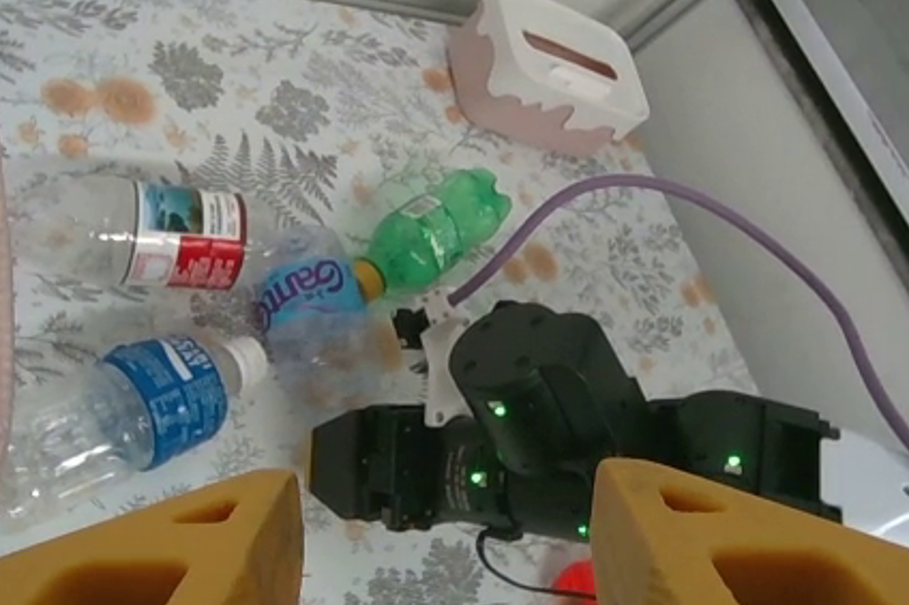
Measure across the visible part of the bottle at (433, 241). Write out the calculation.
True span ≈ 5.8 cm
Endpoints: (407, 202), (450, 267)
Span in the image = sqrt((450 - 407)^2 + (267 - 202)^2) = 78 px
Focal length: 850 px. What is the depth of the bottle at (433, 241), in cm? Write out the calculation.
Distance = focal length * true span / span in the image = 850 * 5.8 / 78 = 63.2 cm
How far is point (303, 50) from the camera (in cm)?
72.8
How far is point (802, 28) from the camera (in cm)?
96.9
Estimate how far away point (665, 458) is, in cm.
39.9
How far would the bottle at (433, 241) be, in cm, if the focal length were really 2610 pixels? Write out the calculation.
Distance = focal length * true span / span in the image = 2610 * 5.8 / 78 = 194.1 cm
